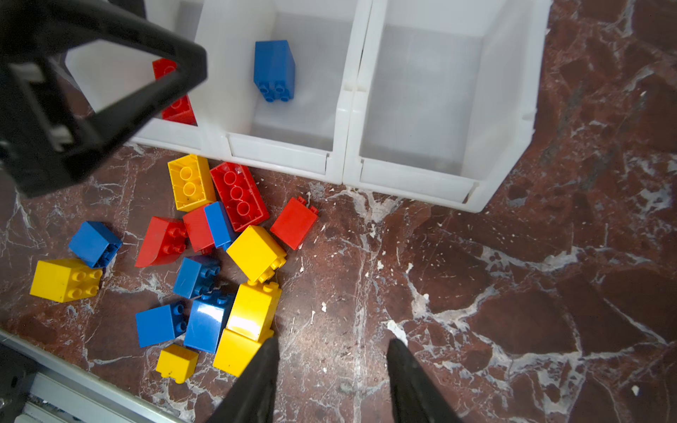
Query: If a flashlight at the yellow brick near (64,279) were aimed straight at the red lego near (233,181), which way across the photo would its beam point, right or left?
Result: right
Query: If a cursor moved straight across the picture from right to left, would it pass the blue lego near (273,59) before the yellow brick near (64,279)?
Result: yes
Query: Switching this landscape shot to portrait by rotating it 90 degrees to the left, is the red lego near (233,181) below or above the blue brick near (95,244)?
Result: above
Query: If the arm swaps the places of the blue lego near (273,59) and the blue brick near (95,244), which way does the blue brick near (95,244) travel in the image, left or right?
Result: right
